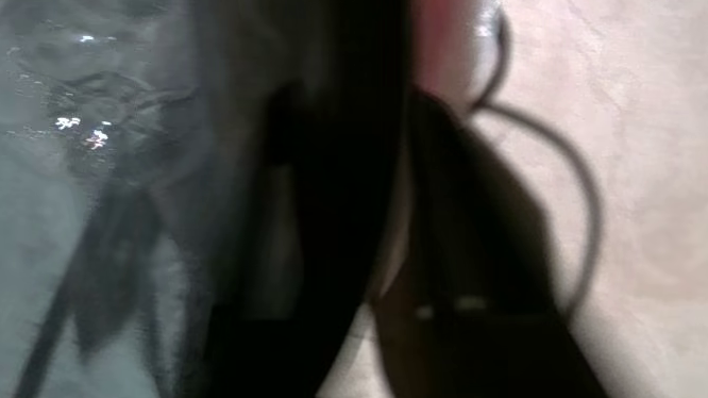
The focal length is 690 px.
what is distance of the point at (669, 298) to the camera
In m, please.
The camera is 0.452 m from the point at (669, 298).
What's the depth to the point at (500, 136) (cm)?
Its depth is about 40.4 cm.
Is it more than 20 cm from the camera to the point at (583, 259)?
yes
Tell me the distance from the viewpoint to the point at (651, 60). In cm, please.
The point at (651, 60) sits about 39.0 cm away.
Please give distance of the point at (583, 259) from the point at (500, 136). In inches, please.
roughly 3.9 in
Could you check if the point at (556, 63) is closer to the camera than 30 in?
yes
